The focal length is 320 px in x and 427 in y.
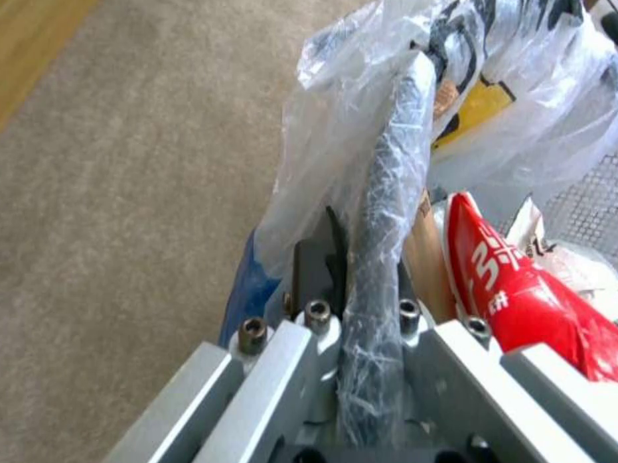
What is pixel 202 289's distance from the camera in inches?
16.49

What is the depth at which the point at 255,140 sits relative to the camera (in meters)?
0.534

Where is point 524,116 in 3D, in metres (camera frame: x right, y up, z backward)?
(0.105, 0.042, -0.157)

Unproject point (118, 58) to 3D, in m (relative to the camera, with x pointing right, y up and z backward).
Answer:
(-0.300, 0.205, -0.510)

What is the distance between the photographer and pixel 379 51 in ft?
0.393

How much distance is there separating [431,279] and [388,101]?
62mm

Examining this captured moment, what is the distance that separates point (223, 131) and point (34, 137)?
24.4 centimetres

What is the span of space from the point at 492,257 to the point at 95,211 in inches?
17.73

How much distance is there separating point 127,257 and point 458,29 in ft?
1.351

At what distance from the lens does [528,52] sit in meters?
0.136

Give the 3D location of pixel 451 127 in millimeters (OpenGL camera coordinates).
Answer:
(70, 38, -159)

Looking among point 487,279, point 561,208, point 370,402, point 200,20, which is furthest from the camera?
point 200,20

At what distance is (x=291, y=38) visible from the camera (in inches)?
25.60

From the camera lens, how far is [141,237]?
1.377 feet

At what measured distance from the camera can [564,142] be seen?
16.9 cm

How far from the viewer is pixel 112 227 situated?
41.2 cm

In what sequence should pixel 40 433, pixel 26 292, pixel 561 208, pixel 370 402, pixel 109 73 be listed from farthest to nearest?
pixel 109 73 → pixel 26 292 → pixel 40 433 → pixel 561 208 → pixel 370 402

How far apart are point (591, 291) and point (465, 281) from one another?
0.305 ft

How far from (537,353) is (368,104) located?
0.078 meters

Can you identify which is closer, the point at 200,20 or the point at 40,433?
the point at 40,433

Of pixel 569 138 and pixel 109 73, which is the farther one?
pixel 109 73

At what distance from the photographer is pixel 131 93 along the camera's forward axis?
494mm

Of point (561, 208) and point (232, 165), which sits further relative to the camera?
point (232, 165)
